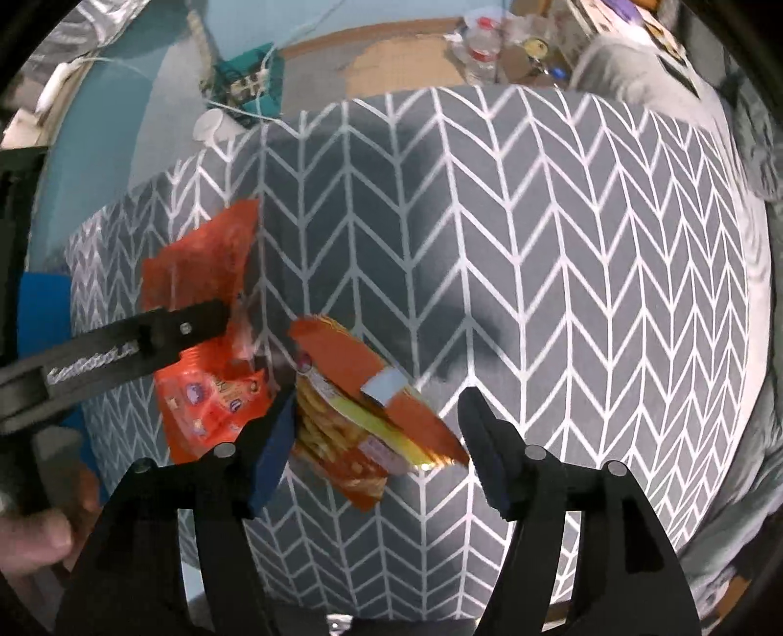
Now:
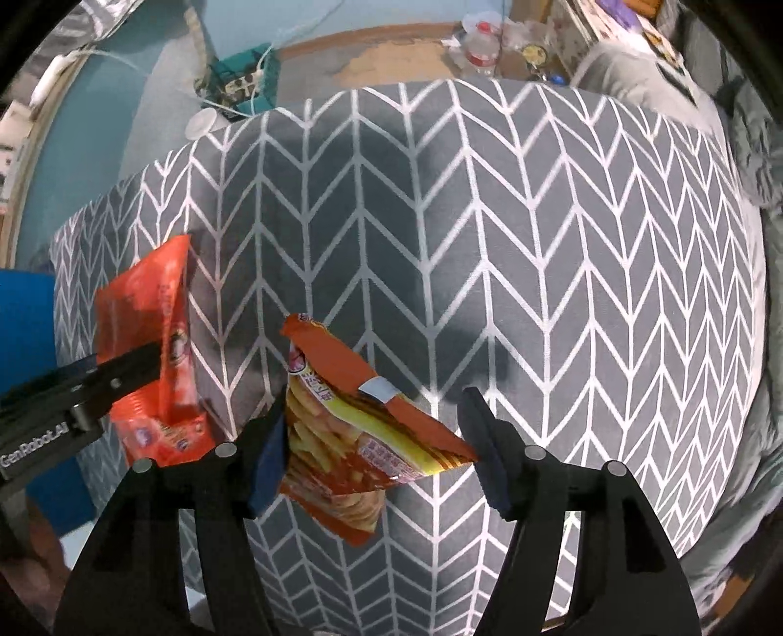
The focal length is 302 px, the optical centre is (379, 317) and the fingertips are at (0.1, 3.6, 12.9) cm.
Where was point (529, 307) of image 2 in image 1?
[505, 301]
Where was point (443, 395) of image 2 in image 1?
[425, 380]
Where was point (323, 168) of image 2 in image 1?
[317, 177]
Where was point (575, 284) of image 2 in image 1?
[551, 279]
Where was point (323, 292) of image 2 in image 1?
[319, 291]
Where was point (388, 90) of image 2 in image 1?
[375, 101]
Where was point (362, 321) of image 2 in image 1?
[353, 315]
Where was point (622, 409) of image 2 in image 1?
[602, 399]
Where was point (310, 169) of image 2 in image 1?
[305, 178]
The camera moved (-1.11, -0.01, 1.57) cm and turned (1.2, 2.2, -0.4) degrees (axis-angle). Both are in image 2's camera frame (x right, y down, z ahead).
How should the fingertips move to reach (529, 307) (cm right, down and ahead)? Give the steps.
In image 1: (505, 301)
Lens distortion: too large to triangulate
Estimated depth ≈ 12.1 cm
Right of the camera ≈ 6.6 cm
Down from the camera ≈ -0.4 cm
Offset = (right, down, depth) − fingertips = (6.6, -0.4, 12.1) − (0.1, 3.6, 12.9) = (6.5, -4.0, -0.8) cm
Between the fingers? no
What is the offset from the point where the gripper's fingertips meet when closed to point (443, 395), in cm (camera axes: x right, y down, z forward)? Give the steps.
In image 1: (425, 380)
Lens distortion: small
Without the rotation = (425, 380) rotated by (-1.2, -2.2, 0.4) degrees = (413, 387)
Disparity in x = 413 − 443 = -30 px
Pixels from centre = 413 − 379 = 34 px
Depth = (focal length × move right − pixels from centre × move ahead) ÷ disparity = (302 × (-1.11) − 34 × 1.57) ÷ (-30) = (-335.22 − 53.38) ÷ (-30) = -388.6 ÷ (-30) = 13.0 cm
Right of the camera ≈ 2.9 cm
Down from the camera ≈ 3.4 cm
Offset = (right, down, depth) − fingertips = (2.9, 3.4, 13.0) − (0.1, 3.6, 12.9) = (2.8, -0.2, 0.1) cm
Between the fingers? maybe
